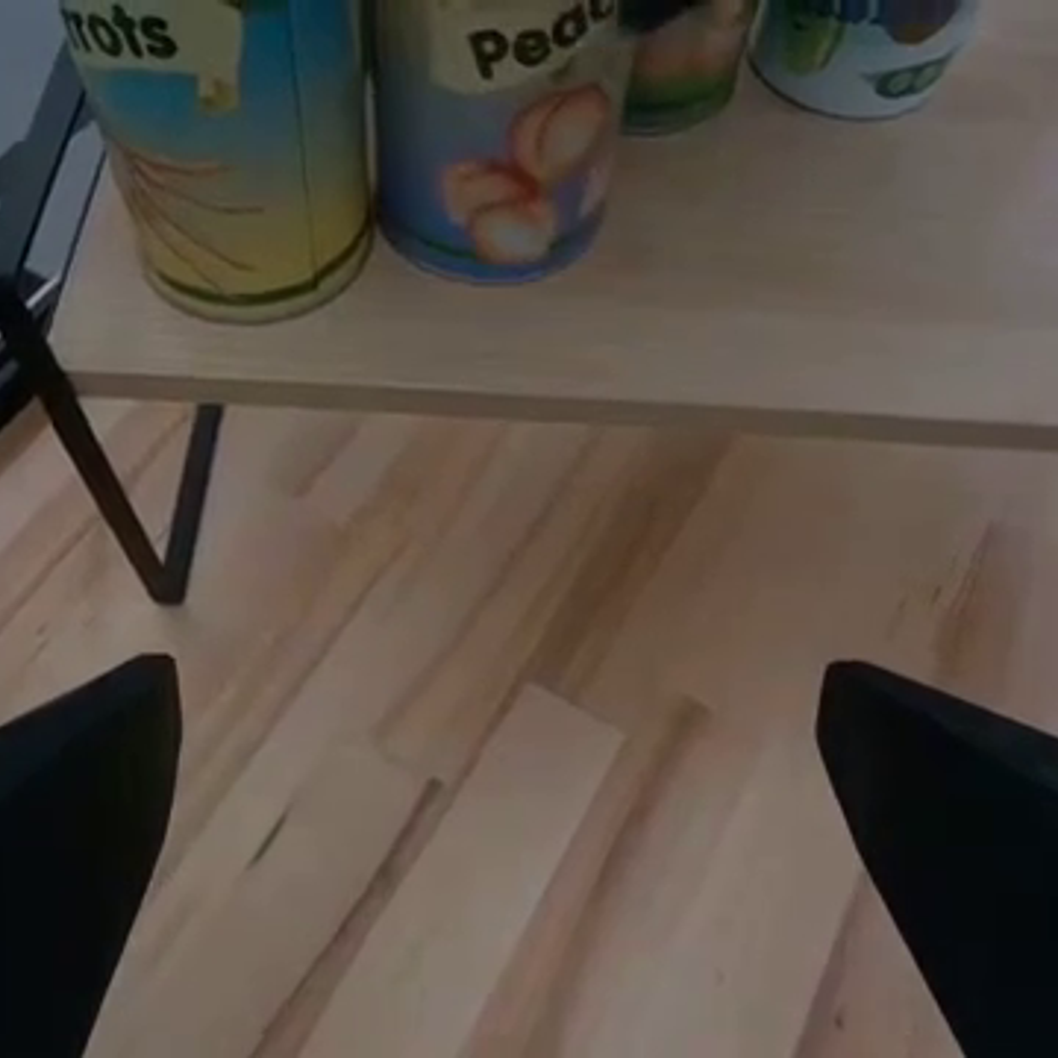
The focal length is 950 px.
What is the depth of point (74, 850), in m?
0.077
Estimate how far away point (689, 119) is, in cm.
29.3
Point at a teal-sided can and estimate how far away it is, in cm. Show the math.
Location: (850, 57)
Edges: (753, 58), (950, 58)
Size in pixels = 950 - 753 = 197 px
Real size ≈ 5.8 cm
Distance = focal length × real size / size in pixels = 950 × 5.8 / 197 = 28.0 cm
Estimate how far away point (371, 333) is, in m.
0.256
